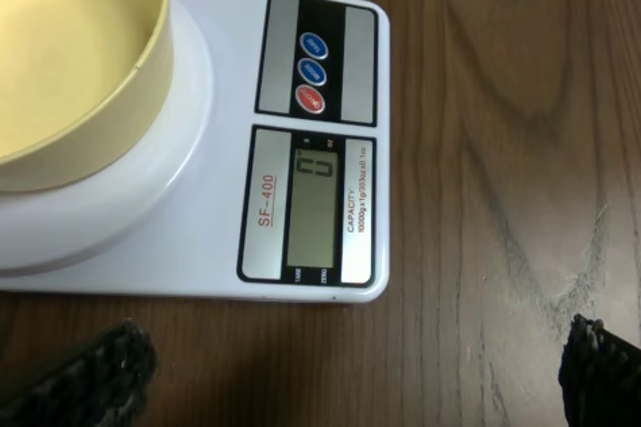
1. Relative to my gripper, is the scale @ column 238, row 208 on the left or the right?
left
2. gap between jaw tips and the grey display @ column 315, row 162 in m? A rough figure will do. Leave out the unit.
0.11
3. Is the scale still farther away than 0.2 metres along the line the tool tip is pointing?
No
